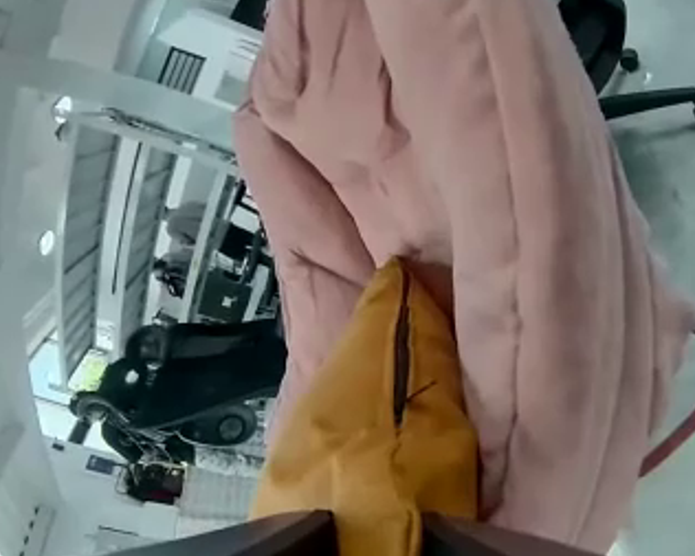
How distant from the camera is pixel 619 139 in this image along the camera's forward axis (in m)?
0.79

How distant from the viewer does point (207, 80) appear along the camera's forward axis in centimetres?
770.4

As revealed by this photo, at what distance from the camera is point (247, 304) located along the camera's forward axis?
229.3 centimetres

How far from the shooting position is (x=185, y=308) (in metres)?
2.12

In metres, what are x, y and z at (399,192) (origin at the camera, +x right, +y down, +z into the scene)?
(0.069, -0.118, 0.458)

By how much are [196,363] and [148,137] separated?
1.25 meters

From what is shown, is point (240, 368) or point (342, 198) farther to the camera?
point (240, 368)

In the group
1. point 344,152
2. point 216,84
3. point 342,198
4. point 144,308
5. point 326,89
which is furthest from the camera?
point 216,84

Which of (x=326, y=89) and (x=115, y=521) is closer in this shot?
(x=326, y=89)

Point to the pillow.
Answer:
[381,436]

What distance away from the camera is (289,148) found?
0.58 meters

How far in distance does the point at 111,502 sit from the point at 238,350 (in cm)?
502.3

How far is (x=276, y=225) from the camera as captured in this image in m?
0.65

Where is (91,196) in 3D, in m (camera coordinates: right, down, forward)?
(-1.736, -0.624, 2.058)

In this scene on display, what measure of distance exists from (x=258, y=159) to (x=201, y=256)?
1.57 metres

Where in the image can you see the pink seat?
(447, 124)

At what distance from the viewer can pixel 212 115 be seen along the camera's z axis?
210.1cm

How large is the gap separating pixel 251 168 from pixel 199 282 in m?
1.76

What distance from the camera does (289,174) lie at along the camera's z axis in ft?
1.96
